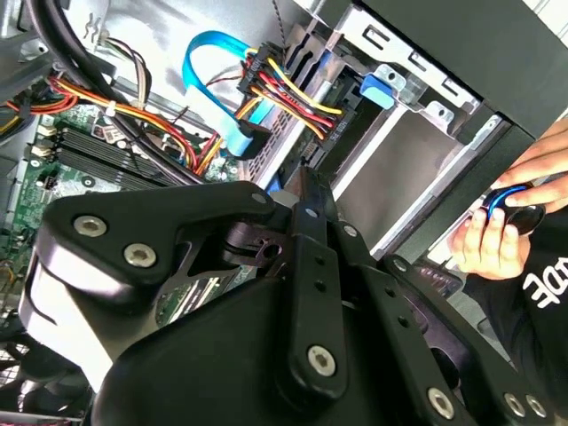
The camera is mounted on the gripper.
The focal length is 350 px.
Prompt: In terms of depth, which comes first from the camera: the spot at column 483, row 138 or the spot at column 222, row 251?
A. the spot at column 222, row 251
B. the spot at column 483, row 138
Response: A

Prompt: I want the depth gap: how far behind the spot at column 127, row 249 is the spot at column 417, row 209?
A. 0.269 m
B. 0.132 m
Response: B

Prompt: How far is the spot at column 523, row 234 from the spot at column 417, row 209?
A. 0.288 m
B. 1.013 m
C. 0.540 m
Response: A

Prompt: the camera and the spot at column 284, row 84 more than 0.4 m apart?
A. No
B. Yes
Response: A

